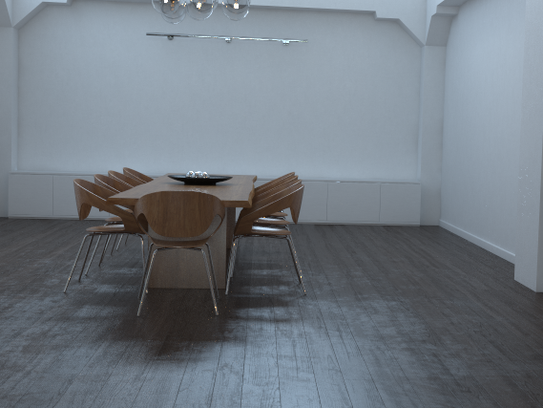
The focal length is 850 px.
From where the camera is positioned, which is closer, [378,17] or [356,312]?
[356,312]

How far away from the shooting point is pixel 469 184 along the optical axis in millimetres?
10268

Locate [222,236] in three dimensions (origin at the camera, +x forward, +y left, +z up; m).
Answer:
(6.69, 0.37, -0.25)

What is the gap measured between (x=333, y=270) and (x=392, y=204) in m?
4.25

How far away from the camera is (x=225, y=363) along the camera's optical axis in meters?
4.55

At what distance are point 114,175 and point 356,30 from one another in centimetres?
507

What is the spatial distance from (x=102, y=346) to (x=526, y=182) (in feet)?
12.9

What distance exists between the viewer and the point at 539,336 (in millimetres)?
5198

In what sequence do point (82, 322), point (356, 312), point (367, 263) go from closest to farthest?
point (82, 322) → point (356, 312) → point (367, 263)

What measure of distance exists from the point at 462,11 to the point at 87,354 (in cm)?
774

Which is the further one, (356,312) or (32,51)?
(32,51)

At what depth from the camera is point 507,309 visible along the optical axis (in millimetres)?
6055

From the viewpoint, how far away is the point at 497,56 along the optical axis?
9.08 m

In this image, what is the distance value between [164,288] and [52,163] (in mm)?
5953

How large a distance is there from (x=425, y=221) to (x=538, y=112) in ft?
17.3

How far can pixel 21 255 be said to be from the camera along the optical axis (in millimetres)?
8331

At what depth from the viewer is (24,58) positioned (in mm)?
11993

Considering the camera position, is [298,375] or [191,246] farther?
[191,246]

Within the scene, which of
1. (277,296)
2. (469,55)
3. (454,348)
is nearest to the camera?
(454,348)

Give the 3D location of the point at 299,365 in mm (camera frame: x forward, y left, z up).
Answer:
(4511, -149, -855)

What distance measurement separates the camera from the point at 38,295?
20.8 feet

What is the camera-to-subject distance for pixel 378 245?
961 centimetres

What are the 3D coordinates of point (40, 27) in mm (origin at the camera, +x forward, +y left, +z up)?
(11965, 3151, 2428)
